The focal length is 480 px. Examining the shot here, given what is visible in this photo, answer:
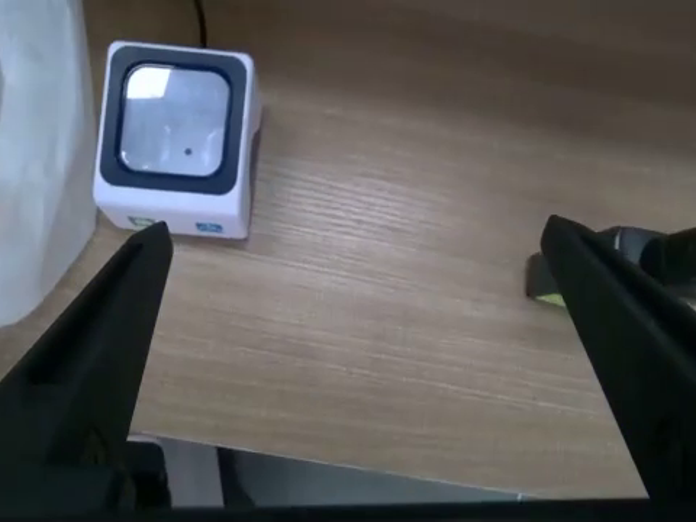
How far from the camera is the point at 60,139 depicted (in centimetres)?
29.3

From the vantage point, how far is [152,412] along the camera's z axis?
319 millimetres

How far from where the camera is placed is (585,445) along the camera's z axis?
359 mm

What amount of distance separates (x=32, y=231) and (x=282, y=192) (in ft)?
0.556

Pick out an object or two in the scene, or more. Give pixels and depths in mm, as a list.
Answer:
- scanner (176, 138): 290 mm
- bag (0, 218): 256 mm

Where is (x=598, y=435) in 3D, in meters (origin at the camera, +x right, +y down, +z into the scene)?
(0.185, 0.130, 0.362)

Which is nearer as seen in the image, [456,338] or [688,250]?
[688,250]

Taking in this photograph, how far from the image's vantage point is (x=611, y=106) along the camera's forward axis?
1.384ft

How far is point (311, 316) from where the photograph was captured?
1.141ft

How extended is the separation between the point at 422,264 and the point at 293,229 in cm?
10.2

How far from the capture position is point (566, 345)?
1.224ft

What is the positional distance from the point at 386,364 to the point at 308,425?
7.1 cm

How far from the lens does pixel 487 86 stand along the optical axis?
0.407 meters

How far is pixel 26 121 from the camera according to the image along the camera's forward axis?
0.873 ft

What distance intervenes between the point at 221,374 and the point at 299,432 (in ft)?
0.225

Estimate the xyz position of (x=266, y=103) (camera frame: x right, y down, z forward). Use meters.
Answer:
(-0.066, -0.125, 0.374)

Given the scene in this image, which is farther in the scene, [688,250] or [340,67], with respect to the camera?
[340,67]
